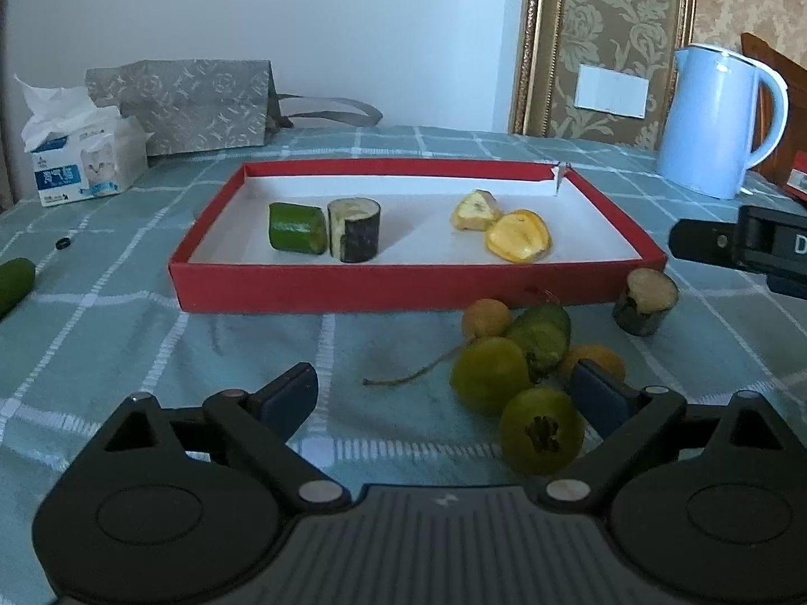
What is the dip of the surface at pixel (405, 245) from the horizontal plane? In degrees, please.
1 degree.

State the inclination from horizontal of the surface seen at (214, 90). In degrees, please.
88 degrees.

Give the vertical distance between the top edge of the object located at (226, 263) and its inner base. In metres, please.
0.031 meters.

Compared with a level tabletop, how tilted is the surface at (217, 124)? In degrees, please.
57 degrees.

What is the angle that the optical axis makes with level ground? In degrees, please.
36 degrees.

